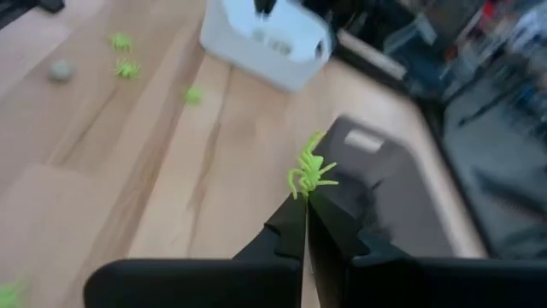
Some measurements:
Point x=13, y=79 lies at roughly 9.8 inches from the camera.
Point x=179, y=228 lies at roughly 9.8 inches from the camera.
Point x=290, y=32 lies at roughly 20.3 inches from the camera.
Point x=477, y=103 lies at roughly 131.5 inches from the camera.
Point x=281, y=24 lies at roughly 19.9 inches from the camera.
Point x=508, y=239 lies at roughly 91.3 inches from the camera.
